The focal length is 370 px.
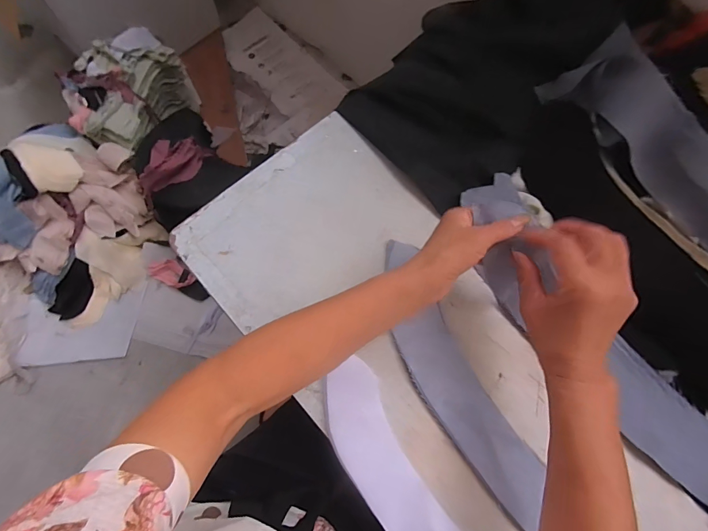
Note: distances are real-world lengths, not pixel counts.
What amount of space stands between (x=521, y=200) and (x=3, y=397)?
3.564 feet

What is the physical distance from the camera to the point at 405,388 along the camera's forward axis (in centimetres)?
40.1

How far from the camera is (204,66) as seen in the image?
1108 millimetres

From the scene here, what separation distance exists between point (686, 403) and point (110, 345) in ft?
3.29

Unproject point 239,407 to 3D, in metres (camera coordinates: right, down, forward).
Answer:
(-0.092, 0.114, 0.284)

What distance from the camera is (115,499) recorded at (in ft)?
0.59

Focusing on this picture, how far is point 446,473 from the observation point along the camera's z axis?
1.228 ft

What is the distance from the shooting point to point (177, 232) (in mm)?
453

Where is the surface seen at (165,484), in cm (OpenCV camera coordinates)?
(-11.2, 13.0, 20.6)

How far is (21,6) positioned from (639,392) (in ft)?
5.59

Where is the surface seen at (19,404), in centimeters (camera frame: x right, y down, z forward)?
(-73.6, 30.7, 75.7)

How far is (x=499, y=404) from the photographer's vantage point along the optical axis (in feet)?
1.32

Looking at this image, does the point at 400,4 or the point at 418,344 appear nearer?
the point at 418,344

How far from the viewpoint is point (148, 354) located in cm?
81.5

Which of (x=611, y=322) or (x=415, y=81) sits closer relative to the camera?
(x=611, y=322)

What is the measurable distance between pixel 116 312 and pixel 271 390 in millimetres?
739

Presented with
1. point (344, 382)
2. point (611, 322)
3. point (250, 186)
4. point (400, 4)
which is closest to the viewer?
point (611, 322)

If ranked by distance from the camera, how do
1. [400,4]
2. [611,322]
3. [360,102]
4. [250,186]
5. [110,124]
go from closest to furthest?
[611,322]
[250,186]
[360,102]
[110,124]
[400,4]

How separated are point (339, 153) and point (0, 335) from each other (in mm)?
880

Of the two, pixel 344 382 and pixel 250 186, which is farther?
pixel 250 186

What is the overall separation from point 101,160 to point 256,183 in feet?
1.81

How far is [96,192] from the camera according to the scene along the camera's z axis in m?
0.80

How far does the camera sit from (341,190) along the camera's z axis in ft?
1.57
